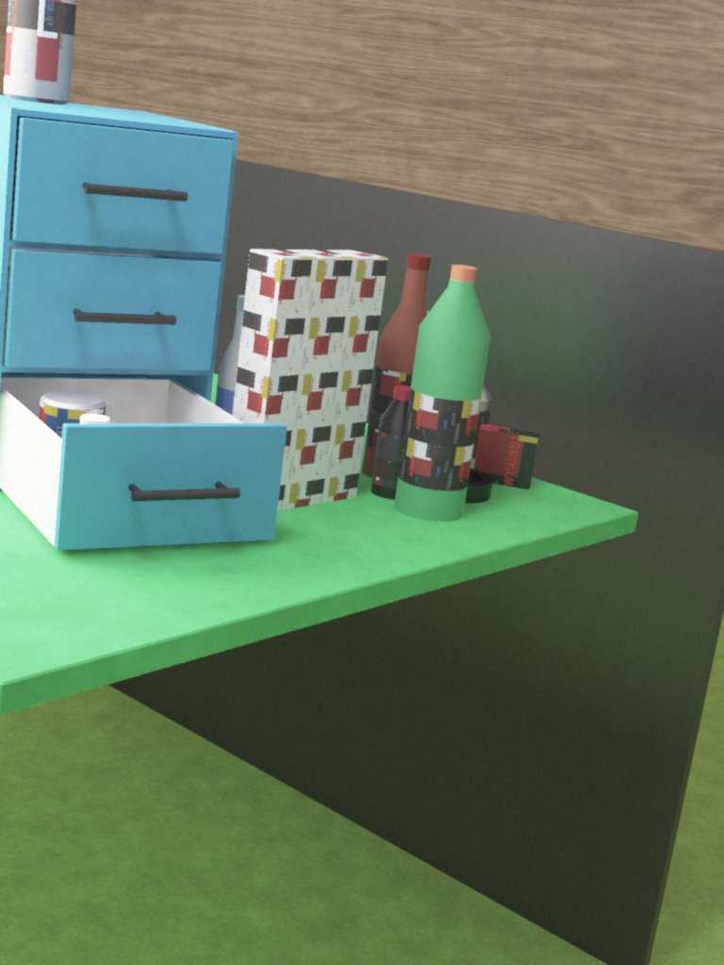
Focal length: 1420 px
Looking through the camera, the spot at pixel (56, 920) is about 2.3 m away.
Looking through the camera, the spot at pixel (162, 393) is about 1.8 m away.
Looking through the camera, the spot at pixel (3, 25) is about 5.3 m away.
